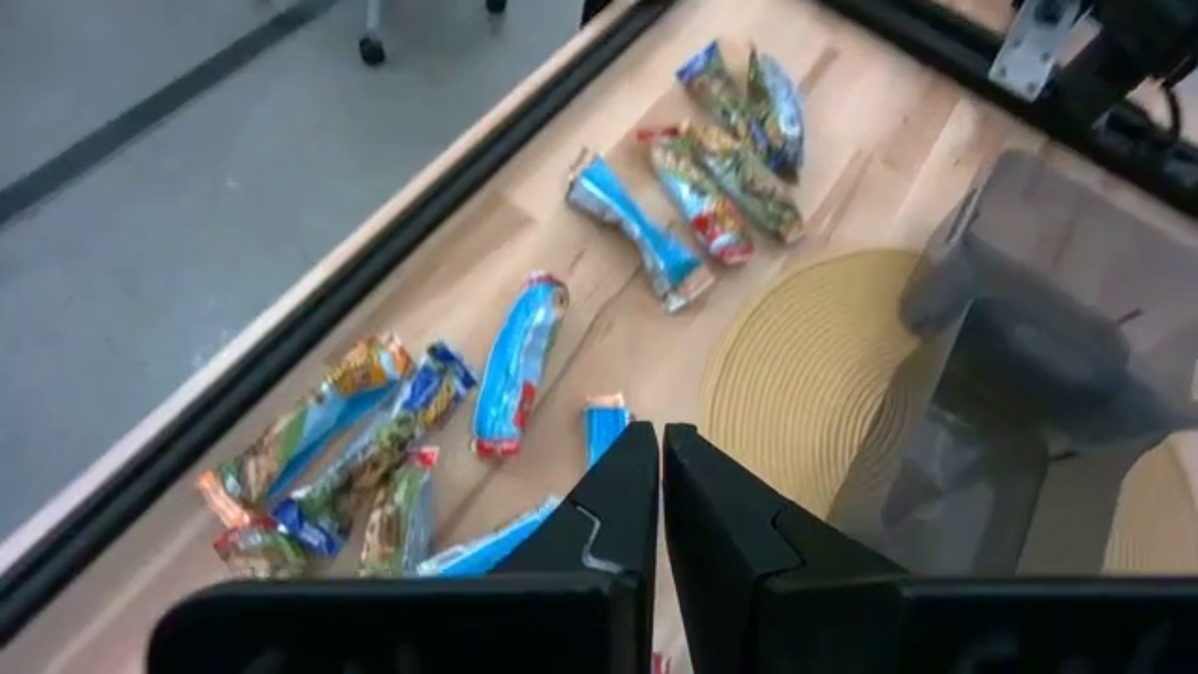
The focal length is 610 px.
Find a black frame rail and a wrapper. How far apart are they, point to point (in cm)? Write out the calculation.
Black frame rail: pixel (68, 549), depth: about 30.5 cm
Wrapper: pixel (680, 278), depth: about 42.4 cm
Offset across the image: about 35.9 cm
Depth offset = 42.4 - 30.5 = 11.9 cm
Total distance = sqrt(offset across the image^2 + depth offset^2) = sqrt(35.9^2 + 11.9^2) = 37.8 cm
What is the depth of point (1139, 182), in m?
0.558
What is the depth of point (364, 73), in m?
1.540
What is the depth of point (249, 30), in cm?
154.4
